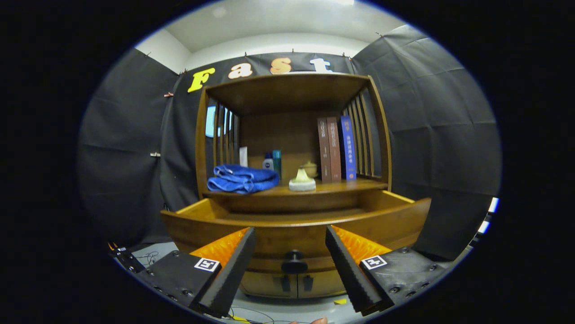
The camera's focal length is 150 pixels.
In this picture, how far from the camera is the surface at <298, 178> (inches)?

16

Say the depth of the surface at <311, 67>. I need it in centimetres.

105

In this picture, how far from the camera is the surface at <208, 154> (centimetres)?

98

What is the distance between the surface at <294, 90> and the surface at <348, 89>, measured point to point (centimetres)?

20

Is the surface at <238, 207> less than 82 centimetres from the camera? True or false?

True.

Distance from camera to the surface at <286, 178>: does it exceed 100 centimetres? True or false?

False.

